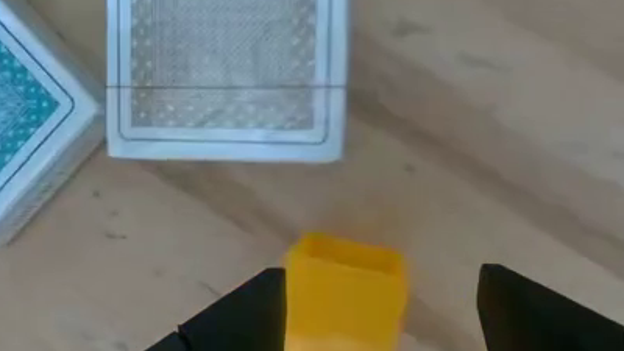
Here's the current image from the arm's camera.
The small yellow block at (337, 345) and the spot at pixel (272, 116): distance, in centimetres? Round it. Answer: Roughly 6 cm in a straight line.
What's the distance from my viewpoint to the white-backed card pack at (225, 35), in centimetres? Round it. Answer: It's roughly 14 cm from the lens.
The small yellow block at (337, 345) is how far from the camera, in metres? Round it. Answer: Maybe 0.12 m.
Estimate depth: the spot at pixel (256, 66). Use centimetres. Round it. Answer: 14 cm.
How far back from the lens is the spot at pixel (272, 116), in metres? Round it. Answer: Close to 0.14 m.
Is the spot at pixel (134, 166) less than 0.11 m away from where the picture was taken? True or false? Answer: False
